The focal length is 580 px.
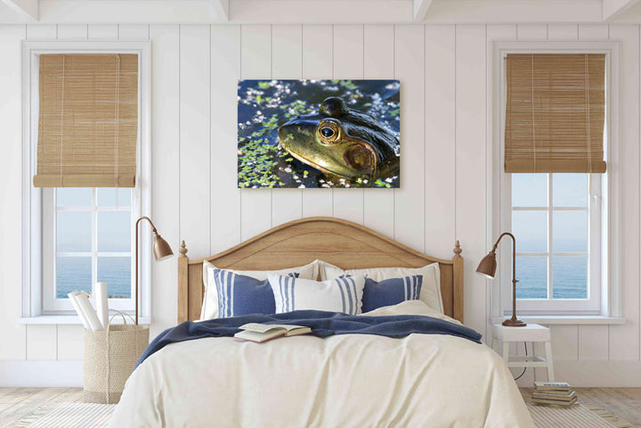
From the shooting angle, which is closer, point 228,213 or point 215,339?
point 215,339

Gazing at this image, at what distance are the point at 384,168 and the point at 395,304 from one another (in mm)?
1060

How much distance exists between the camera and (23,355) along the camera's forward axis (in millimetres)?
4191

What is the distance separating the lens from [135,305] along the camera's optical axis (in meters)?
4.04

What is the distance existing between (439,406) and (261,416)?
745mm

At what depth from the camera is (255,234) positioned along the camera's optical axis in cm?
423

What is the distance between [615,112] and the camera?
13.9ft

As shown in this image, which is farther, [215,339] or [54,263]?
[54,263]

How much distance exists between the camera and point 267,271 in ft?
13.3

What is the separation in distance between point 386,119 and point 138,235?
1991 mm

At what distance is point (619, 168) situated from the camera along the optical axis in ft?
13.9

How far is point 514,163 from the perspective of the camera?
4.21 m

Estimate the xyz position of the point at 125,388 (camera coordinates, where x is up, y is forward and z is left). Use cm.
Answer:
(-77, 258, 86)

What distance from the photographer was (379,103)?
4.22m

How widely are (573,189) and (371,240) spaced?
1.58 meters

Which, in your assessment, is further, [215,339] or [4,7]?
[4,7]

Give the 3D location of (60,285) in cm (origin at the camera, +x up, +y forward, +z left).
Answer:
(-54, 438, 195)

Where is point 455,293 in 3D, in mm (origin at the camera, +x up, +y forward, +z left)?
(-561, 4117, -950)

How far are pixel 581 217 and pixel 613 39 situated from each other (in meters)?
1.30

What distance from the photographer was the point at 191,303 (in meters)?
4.13

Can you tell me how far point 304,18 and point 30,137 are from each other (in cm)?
216
